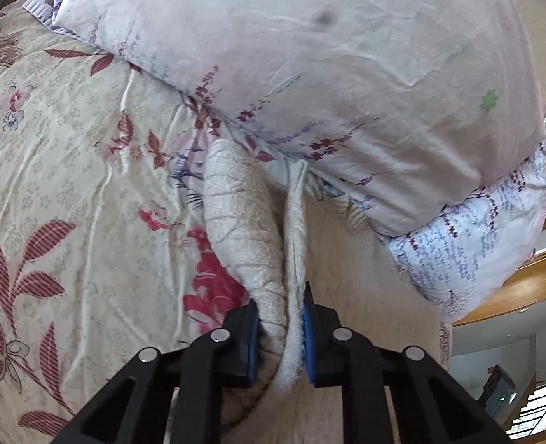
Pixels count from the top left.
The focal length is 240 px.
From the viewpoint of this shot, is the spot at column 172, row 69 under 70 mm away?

No.

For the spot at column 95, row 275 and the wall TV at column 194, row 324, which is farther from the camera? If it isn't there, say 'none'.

none

